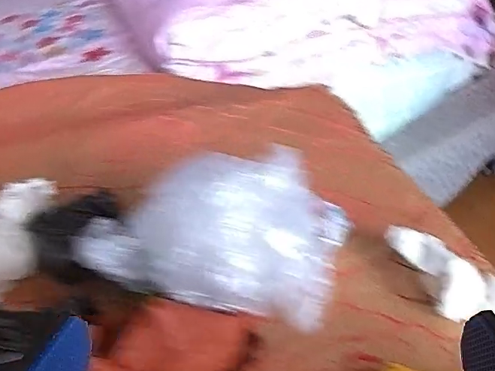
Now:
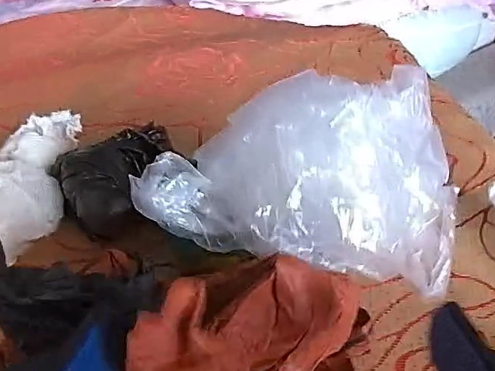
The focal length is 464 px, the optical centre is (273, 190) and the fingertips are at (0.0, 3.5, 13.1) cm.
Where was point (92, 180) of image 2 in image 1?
[55, 236]
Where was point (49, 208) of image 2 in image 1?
[29, 256]
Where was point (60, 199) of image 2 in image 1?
[37, 249]
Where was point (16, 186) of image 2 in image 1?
[1, 239]
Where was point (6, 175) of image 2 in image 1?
out of view
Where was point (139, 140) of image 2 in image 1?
[91, 204]
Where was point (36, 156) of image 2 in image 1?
[16, 215]
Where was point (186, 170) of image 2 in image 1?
[114, 232]
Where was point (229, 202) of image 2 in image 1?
[148, 256]
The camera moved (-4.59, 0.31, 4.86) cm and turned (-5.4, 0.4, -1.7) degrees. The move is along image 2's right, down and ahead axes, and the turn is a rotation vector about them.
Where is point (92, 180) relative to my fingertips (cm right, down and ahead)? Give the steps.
In image 1: (55, 236)
Lens distortion: too large to triangulate
Depth ≈ 17.9 cm
Right of the camera ≈ -7.4 cm
Down from the camera ≈ -0.4 cm
From the fingertips = (right, down, depth) − fingertips = (-7.4, -0.4, 17.9) − (0.0, 3.5, 13.1) = (-7.4, -3.9, 4.8) cm
Would the fingertips close on that exact spot? no
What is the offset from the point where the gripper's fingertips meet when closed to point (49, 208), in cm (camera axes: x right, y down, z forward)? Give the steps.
In image 1: (29, 256)
Lens distortion: too large to triangulate
Depth ≈ 18.4 cm
Right of the camera ≈ -9.7 cm
Down from the camera ≈ 0.8 cm
From the fingertips = (right, down, depth) − fingertips = (-9.7, 0.8, 18.4) − (0.0, 3.5, 13.1) = (-9.7, -2.7, 5.3) cm
Would the fingertips close on that exact spot? no
